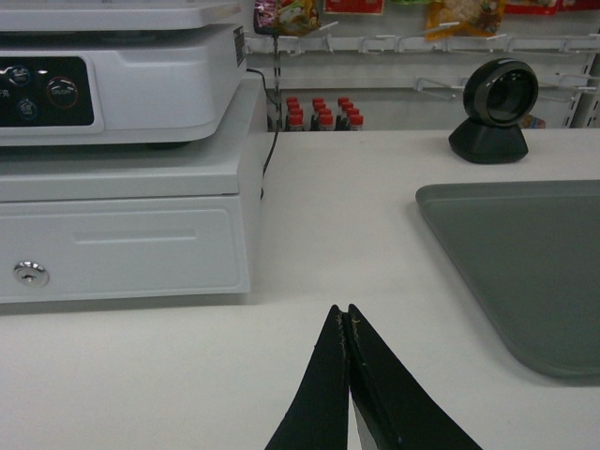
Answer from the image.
**Question:** The surface at <314, 211> or the surface at <48, 245>: which one is farther away from the camera?
**Answer:** surface at <314, 211>

**Question:** Along the viewing direction, how far away is the white cash register at <122, 159>, in centimetres? Number only.
**Answer:** 25.3

**Question:** Pick the nearer of the surface at <311, 20> and the surface at <496, 347>.
**Answer:** surface at <496, 347>

**Question:** What's the distance from my viewpoint to the surface at <380, 159>, in centimetres? Number only.
**Answer:** 56.9

**Question:** I need the actual distance from the surface at <311, 20> to the white cash register at <122, 159>, not the on-screen one. Measure in centimetres. Number only.
**Answer:** 87.5

**Question:** Tell me the distance from the camera to the surface at <568, 339>. Measure in centimetres. Number only.
**Answer:** 25.9

**Question:** Measure the straight-line distance from the surface at <48, 245> to the surface at <568, 339>. Measure in centimetres. Number only.
**Answer:** 36.2

